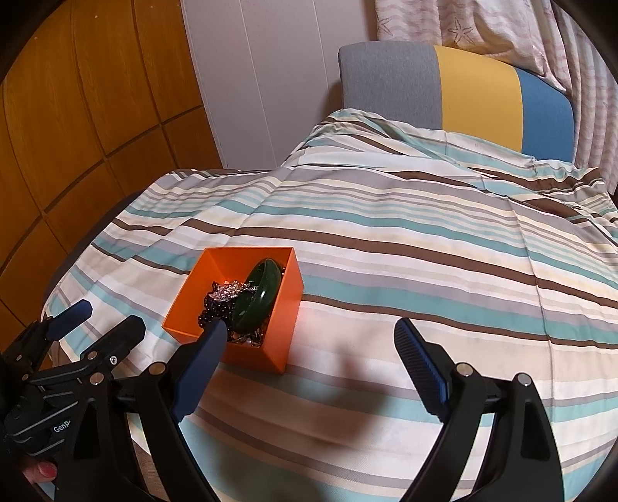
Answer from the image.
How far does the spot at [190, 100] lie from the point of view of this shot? Approx. 107.5 cm.
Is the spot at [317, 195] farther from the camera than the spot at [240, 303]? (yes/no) Yes.
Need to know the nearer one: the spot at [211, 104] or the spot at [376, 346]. The spot at [376, 346].
